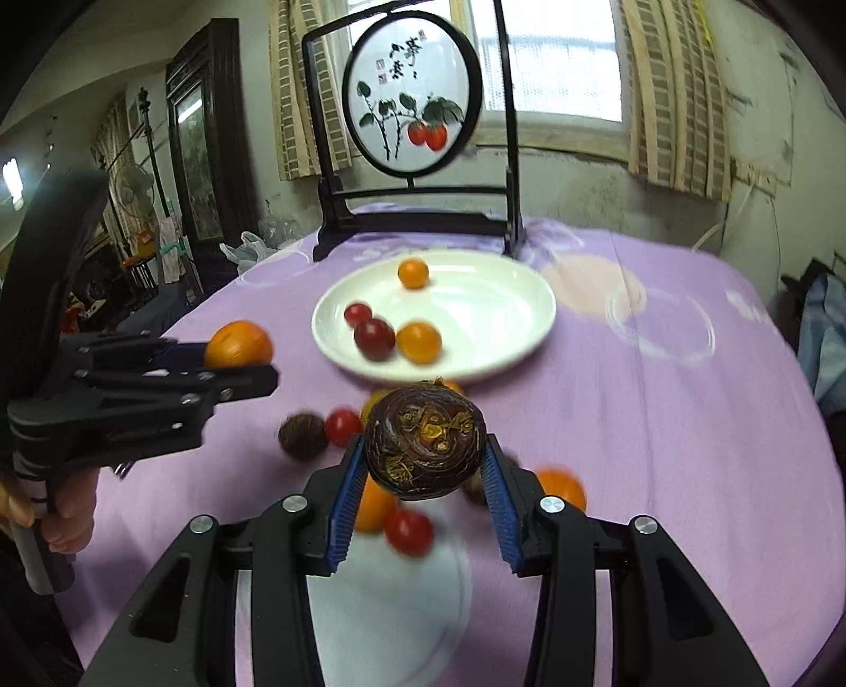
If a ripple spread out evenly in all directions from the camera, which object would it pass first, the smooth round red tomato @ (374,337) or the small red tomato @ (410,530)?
The small red tomato
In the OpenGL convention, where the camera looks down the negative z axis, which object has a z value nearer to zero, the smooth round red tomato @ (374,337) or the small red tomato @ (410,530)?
The small red tomato
